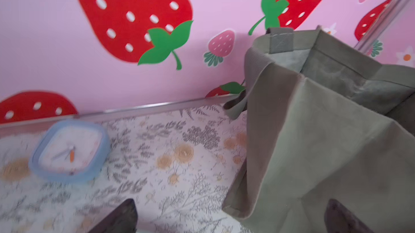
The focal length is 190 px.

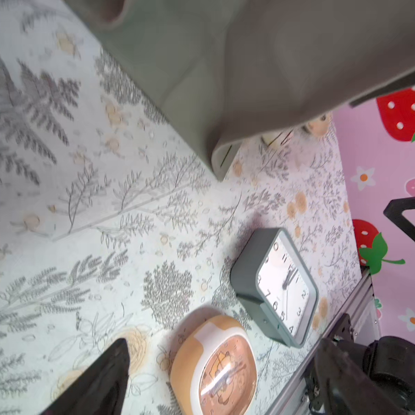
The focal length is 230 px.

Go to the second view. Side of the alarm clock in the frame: right.
